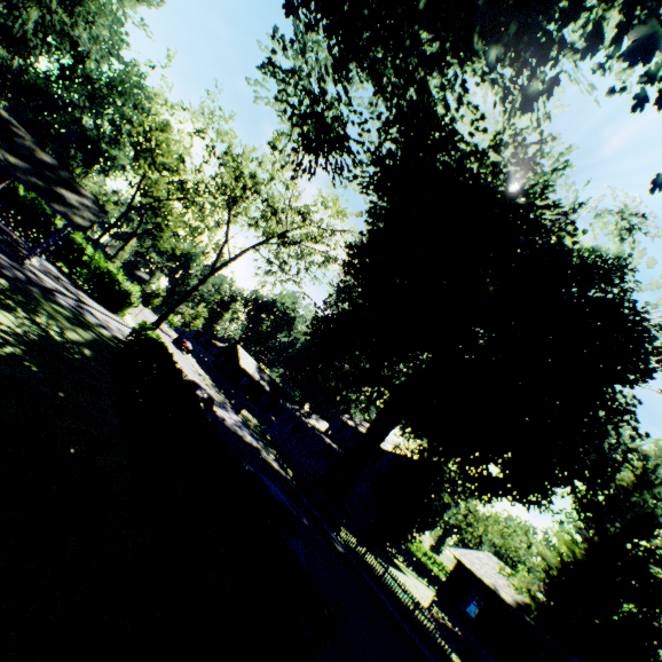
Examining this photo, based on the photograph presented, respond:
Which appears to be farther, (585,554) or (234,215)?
(234,215)

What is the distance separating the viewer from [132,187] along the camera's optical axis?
57887 mm

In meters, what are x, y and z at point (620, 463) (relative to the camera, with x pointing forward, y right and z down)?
(24.21, 18.80, 8.62)

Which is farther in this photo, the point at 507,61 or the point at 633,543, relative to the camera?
the point at 633,543

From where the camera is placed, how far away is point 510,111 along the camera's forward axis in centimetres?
1509

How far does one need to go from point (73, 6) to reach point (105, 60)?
31.5ft

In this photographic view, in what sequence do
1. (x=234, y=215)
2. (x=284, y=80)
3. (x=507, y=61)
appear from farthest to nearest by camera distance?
(x=234, y=215)
(x=284, y=80)
(x=507, y=61)

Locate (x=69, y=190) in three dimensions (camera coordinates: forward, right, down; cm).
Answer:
(2293, -1660, -889)

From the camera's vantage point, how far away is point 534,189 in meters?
19.9

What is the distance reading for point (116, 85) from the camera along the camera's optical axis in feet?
93.1

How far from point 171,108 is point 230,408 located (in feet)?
106

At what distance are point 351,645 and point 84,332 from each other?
17961mm

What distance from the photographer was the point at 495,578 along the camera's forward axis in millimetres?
27734

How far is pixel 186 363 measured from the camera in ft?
148

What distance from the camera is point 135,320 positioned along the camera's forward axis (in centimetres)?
4144

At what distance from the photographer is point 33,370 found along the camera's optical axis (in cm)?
1033

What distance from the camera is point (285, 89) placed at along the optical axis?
14.2 metres

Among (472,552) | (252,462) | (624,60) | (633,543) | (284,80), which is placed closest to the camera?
(624,60)

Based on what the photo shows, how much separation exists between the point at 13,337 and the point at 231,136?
30.1 meters

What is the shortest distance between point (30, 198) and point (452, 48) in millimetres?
35274

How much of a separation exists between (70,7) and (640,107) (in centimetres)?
2902

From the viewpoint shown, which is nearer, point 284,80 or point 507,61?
point 507,61

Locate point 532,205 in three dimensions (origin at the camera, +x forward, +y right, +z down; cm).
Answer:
(1952, 1053, -659)
